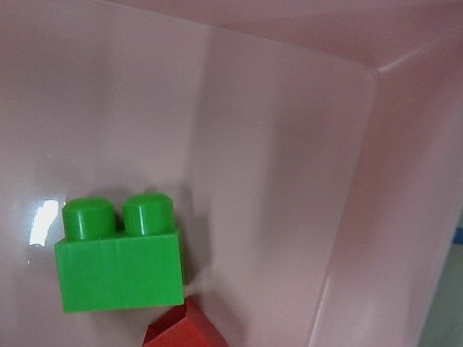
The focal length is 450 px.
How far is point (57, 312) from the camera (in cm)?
27.2
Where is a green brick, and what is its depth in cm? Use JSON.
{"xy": [111, 269], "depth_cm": 23.2}
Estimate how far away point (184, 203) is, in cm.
26.1
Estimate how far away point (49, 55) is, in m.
0.248
